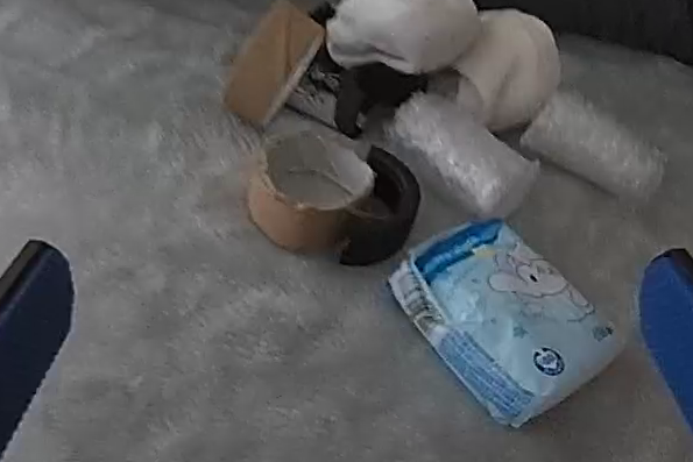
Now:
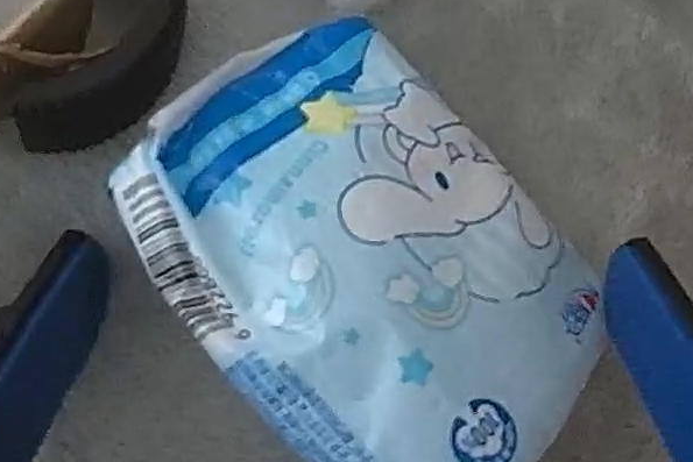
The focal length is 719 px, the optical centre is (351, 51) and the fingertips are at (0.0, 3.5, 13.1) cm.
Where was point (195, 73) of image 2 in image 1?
[420, 238]
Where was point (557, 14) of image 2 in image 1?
[591, 229]
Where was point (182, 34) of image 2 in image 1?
[413, 223]
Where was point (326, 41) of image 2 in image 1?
[481, 227]
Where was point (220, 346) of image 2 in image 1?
[439, 330]
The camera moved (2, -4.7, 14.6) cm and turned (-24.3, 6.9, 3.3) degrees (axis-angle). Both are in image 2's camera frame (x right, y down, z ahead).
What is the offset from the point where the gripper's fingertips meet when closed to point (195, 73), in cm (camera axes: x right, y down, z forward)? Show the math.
Match in image 1: (420, 238)
Lens distortion: too large to triangulate
Depth ~ 12.4 cm
Right of the camera = (x - centre x) * depth / focal length = (195 - 351) * 12.4 / 719 = -2.7 cm
Down from the camera = (y - centre y) * depth / focal length = (73 - 51) * 12.4 / 719 = 0.4 cm
From the fingertips = (right, down, depth) - fingertips = (-2.7, 0.4, 12.4) - (0.0, 3.5, 13.1) = (-2.7, -3.1, -0.7) cm
Between the fingers? no
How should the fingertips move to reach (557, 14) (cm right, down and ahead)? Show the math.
Match in image 1: (591, 229)
Lens distortion: too large to triangulate
Depth ~ 16.0 cm
Right of the camera = (x - centre x) * depth / focal length = (557 - 351) * 16.0 / 719 = 4.6 cm
Down from the camera = (y - centre y) * depth / focal length = (14 - 51) * 16.0 / 719 = -0.8 cm
From the fingertips = (right, down, depth) - fingertips = (4.6, -0.8, 16.0) - (0.0, 3.5, 13.1) = (4.6, -4.3, 2.9) cm
Between the fingers? no
